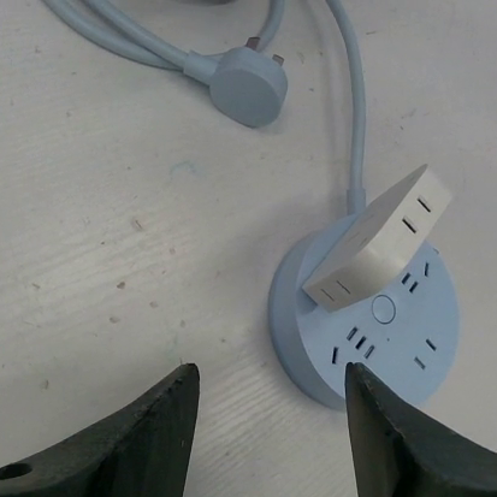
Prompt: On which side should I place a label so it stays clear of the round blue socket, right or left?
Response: left

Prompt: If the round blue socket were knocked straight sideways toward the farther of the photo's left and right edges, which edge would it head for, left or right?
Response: left

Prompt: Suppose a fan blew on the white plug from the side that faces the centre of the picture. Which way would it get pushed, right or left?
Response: right

